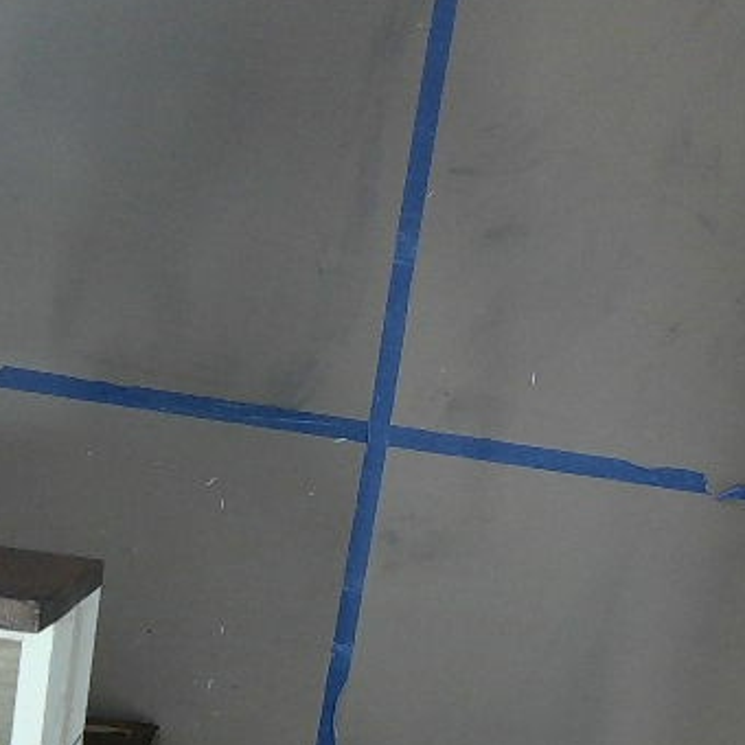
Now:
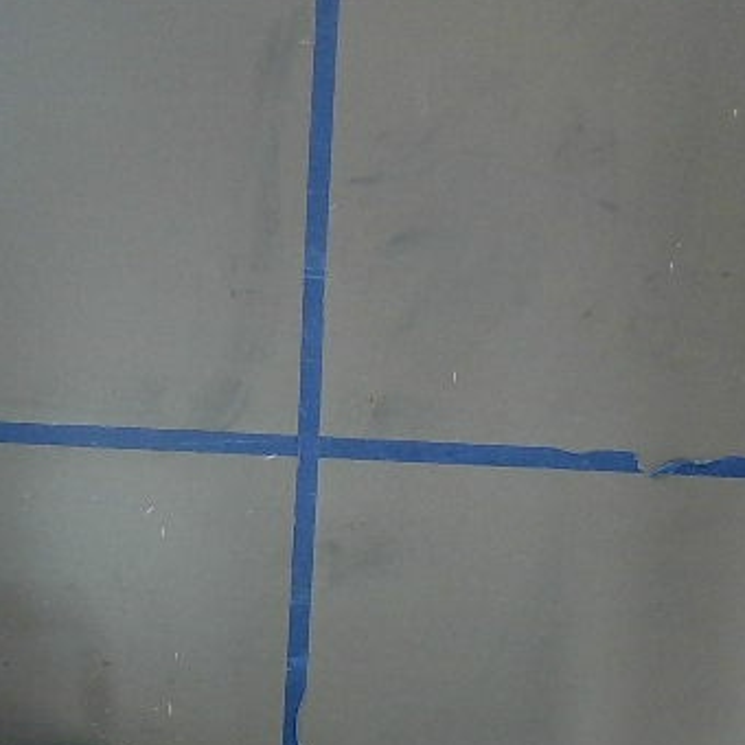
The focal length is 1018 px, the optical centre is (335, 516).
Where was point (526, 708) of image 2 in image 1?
[567, 718]
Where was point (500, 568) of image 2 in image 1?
[557, 575]
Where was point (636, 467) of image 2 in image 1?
[703, 488]
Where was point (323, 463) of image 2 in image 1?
[391, 452]
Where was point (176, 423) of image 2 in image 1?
[248, 397]
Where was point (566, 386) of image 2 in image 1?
[643, 400]
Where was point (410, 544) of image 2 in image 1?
[470, 542]
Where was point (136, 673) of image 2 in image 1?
[180, 644]
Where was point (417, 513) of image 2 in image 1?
[480, 512]
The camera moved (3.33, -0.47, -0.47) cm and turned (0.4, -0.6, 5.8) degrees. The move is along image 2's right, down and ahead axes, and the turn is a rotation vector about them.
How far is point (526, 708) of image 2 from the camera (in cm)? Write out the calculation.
Same point in image 1: (567, 718)
Lens distortion: small
With the camera's turn undone = (567, 718) rotated by (-0.4, 0.6, -5.8) degrees = (598, 701)
Disparity in x = 598 − 526 = 72 px
Pixels from centre = 598 − 335 = 263 px
Depth = (focal length × move right − pixels from centre × move ahead) ÷ disparity = (1018 × 3.33 − 263 × (-0.47)) ÷ 72 = (3389.94 − (-123.61)) ÷ 72 = 3513.55 ÷ 72 = 48.8 cm
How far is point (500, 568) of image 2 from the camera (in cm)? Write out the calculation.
Same point in image 1: (557, 575)
Lens distortion: small
With the camera's turn undone = (557, 575) rotated by (-0.4, 0.6, -5.8) degrees = (573, 559)
Disparity in x = 573 − 500 = 73 px
Pixels from centre = 573 − 335 = 238 px
Depth = (focal length × move right − pixels from centre × move ahead) ÷ disparity = (1018 × 3.33 − 238 × (-0.47)) ÷ 73 = (3389.94 − (-111.86)) ÷ 73 = 3501.8 ÷ 73 = 48.0 cm
